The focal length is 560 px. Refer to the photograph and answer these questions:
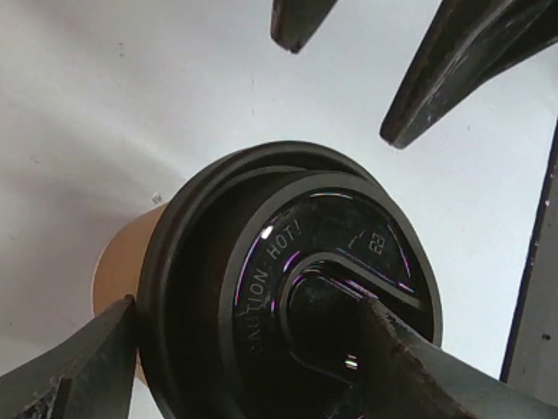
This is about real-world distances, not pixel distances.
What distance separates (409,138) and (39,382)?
0.111 metres

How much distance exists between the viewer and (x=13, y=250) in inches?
7.51

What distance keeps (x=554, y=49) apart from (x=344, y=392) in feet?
1.198

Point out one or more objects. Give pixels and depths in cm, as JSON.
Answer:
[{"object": "tan cup wall", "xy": [119, 276], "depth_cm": 18.1}]

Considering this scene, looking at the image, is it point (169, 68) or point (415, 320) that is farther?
point (169, 68)

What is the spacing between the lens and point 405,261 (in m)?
0.155

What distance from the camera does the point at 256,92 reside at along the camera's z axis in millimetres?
259

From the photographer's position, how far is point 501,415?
0.246 feet

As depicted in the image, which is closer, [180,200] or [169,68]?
[180,200]

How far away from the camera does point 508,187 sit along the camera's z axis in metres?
0.368

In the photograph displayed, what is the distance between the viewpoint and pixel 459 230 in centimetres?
33.5

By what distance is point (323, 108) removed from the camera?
0.925 feet

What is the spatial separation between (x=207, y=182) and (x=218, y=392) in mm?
49

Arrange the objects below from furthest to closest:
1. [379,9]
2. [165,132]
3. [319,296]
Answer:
[379,9]
[165,132]
[319,296]

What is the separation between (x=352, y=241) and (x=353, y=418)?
4.5 centimetres

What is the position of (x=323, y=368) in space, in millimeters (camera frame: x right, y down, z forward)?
(11, 39, 136)

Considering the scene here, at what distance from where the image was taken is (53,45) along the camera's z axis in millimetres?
207

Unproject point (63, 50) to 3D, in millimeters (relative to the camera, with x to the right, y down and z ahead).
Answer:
(-80, -59, 209)
